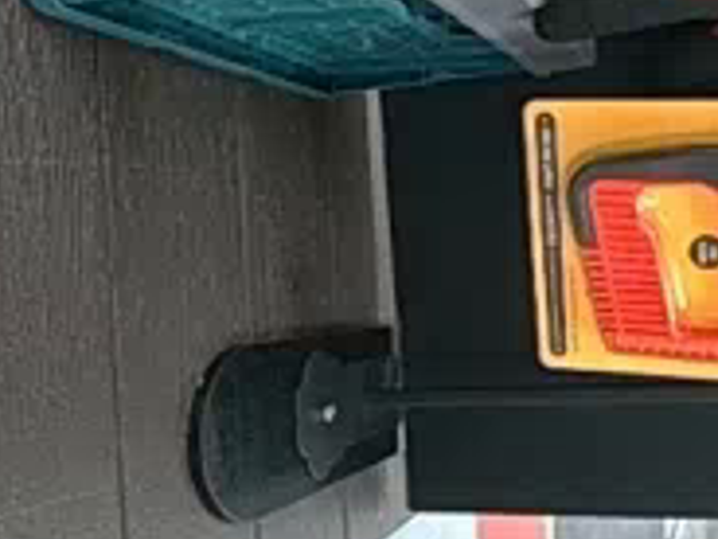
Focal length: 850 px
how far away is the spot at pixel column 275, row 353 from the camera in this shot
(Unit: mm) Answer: 419
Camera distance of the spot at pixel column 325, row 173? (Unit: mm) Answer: 485
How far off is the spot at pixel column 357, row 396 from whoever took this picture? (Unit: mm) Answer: 480
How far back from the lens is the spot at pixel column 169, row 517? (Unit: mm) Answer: 360
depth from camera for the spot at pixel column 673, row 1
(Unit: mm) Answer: 301
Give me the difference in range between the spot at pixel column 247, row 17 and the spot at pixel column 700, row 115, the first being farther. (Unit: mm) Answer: 49
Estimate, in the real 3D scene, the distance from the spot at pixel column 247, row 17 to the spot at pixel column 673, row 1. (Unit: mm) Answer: 167
